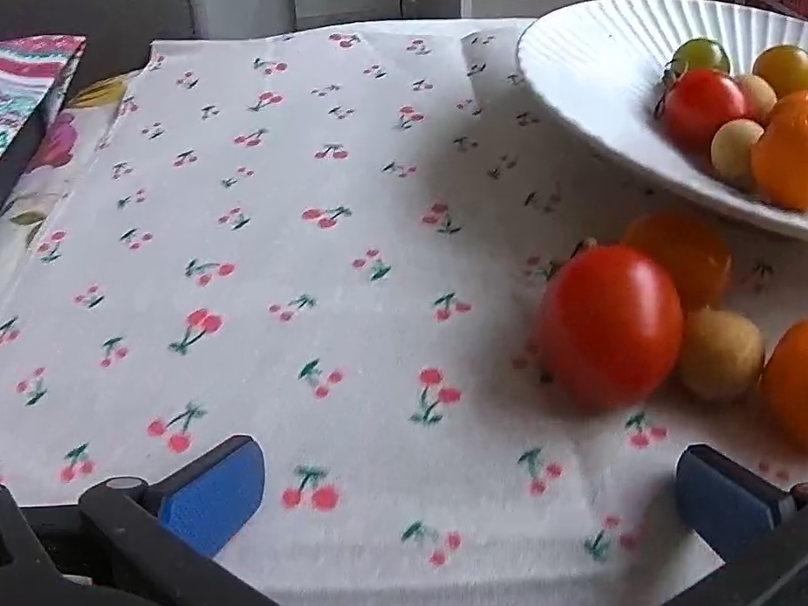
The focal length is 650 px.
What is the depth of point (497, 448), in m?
0.160
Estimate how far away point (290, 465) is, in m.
0.155
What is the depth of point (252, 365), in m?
0.179
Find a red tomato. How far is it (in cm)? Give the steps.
Pixel: (612, 308)
Edges: (558, 381), (663, 270)
Span in pixels = sqrt((663 - 558)**2 + (381 - 270)**2) = 153 px
True span ~ 3.9 cm
Distance from the camera = focal length * true span / span in pixels = 650 * 3.9 / 153 = 16.6 cm
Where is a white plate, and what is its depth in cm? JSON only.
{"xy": [592, 60], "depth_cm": 26.6}
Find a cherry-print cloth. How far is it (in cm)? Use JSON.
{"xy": [311, 237], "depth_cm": 22.3}
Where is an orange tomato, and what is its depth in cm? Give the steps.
Pixel: (689, 249)
Edges: (651, 214), (723, 294)
Span in pixels = sqrt((723 - 651)**2 + (294 - 214)**2) = 108 px
True span ~ 3.3 cm
Distance from the camera = focal length * true span / span in pixels = 650 * 3.3 / 108 = 19.9 cm
